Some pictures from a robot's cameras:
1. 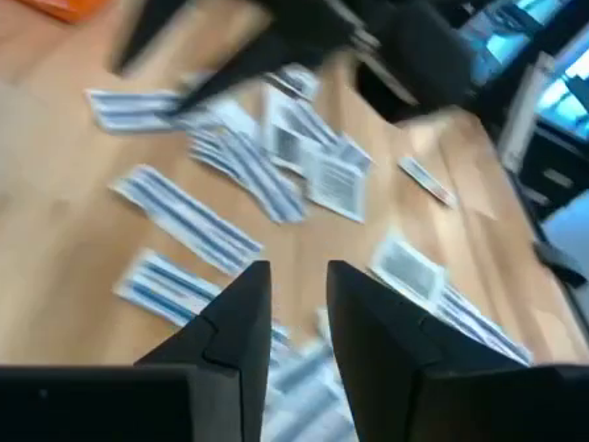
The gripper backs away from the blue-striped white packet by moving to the right.
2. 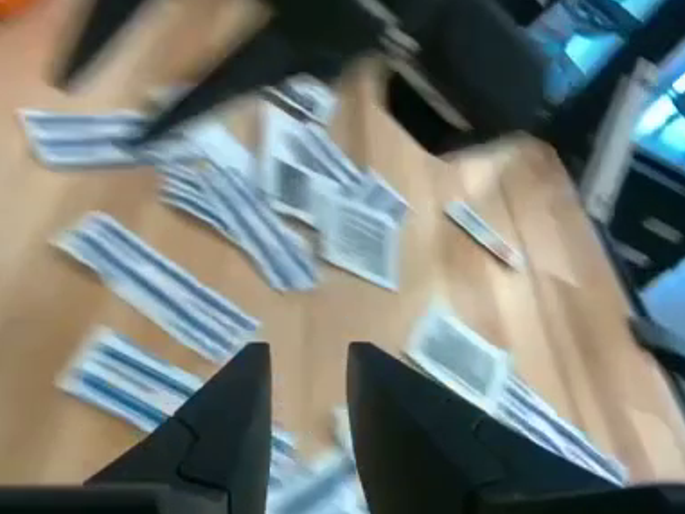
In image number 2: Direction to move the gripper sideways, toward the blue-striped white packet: left.
